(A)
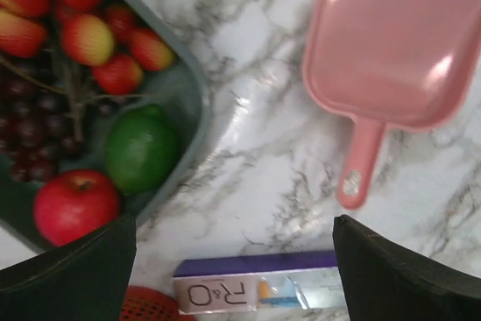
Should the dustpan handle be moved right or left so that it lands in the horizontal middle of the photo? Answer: left
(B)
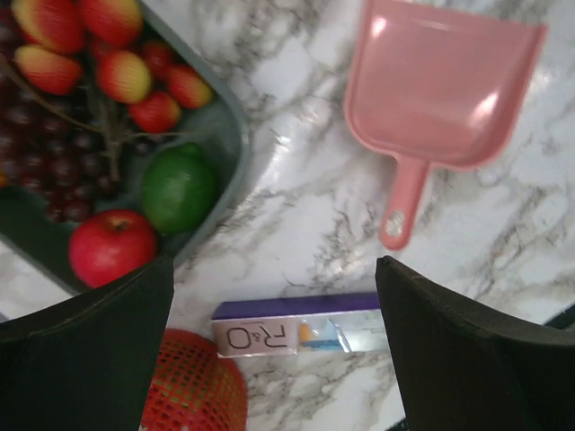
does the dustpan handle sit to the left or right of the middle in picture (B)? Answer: right
